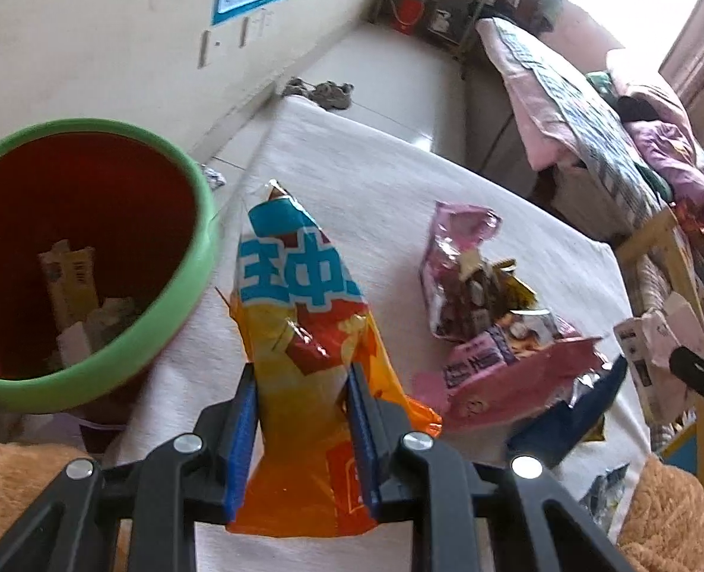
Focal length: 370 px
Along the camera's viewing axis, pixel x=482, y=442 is 24.6 cm out.
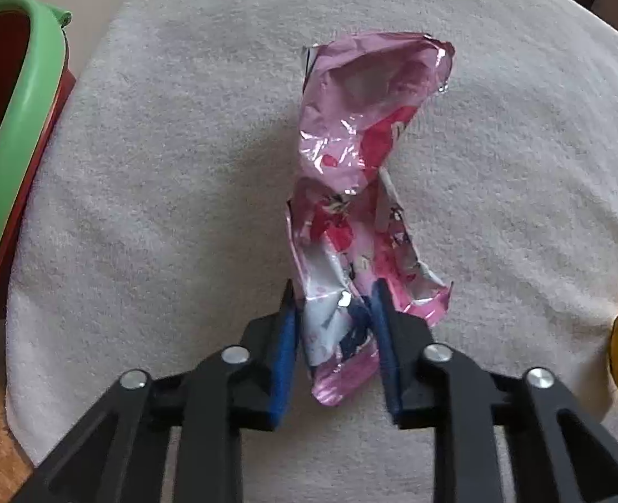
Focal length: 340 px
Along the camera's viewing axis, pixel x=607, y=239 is 15.3 cm out.
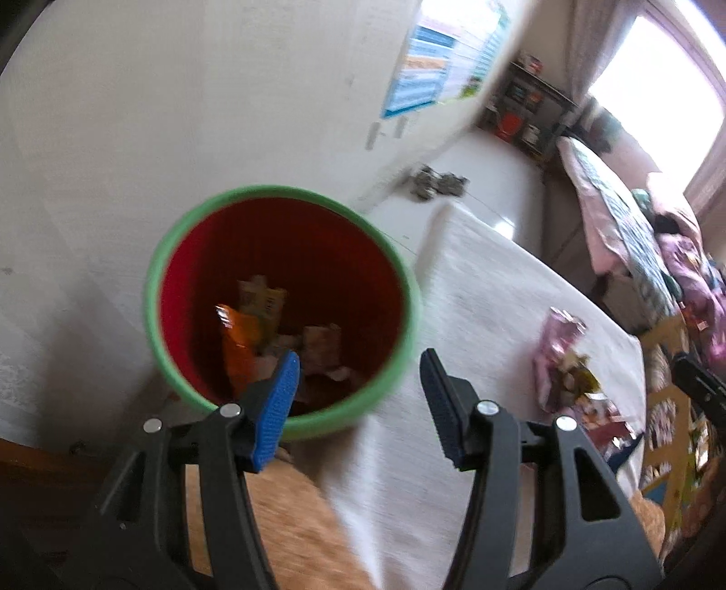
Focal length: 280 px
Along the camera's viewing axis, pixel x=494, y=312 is 30.4 cm out.
